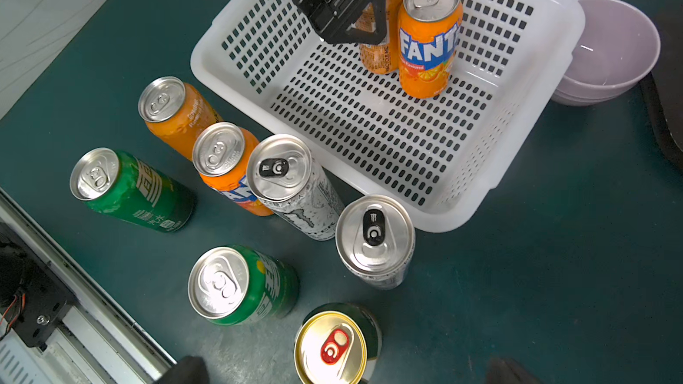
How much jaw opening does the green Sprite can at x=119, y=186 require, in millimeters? roughly 64 millimeters
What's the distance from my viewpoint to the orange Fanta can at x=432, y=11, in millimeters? roughly 286 millimeters
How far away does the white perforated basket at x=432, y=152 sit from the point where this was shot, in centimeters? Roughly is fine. roughly 37 centimeters
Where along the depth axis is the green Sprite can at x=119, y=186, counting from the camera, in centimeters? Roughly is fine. roughly 30 centimeters
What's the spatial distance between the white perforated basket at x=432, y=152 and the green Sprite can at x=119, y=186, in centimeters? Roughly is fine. roughly 35 centimeters
